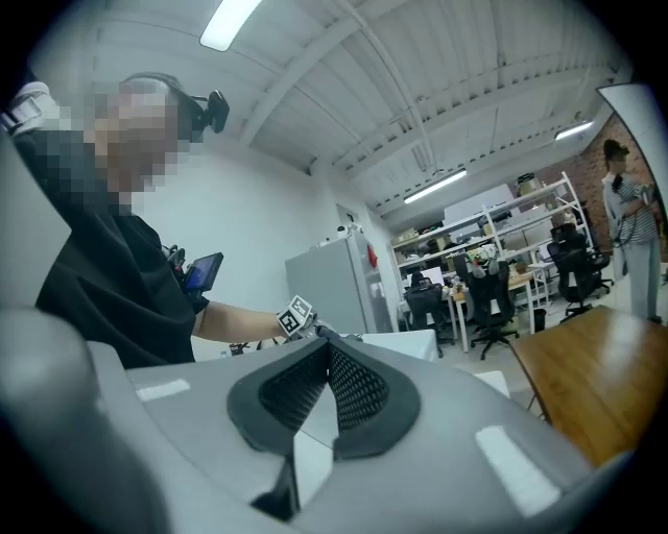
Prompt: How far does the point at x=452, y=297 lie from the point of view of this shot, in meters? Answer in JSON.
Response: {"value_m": 2.025}

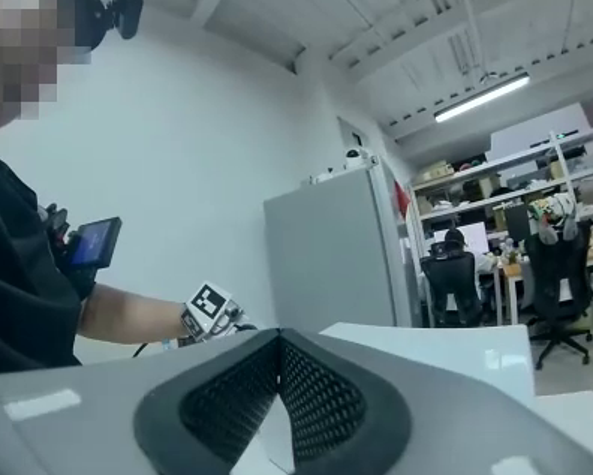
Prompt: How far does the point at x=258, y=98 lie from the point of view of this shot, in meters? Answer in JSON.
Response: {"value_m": 1.321}

